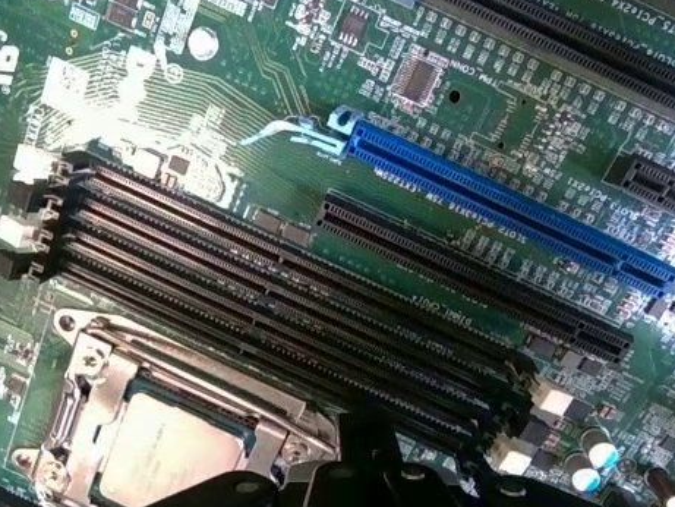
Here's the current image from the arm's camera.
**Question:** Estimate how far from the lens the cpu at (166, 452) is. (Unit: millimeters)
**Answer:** About 176 millimeters.

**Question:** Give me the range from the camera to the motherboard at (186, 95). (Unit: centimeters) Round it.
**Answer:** About 16 centimeters.

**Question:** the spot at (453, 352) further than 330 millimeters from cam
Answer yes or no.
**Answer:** No.

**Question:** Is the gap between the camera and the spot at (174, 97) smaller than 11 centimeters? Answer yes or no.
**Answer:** No.

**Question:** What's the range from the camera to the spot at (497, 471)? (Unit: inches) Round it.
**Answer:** About 6 inches.

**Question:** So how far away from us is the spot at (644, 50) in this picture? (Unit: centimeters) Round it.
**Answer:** About 14 centimeters.

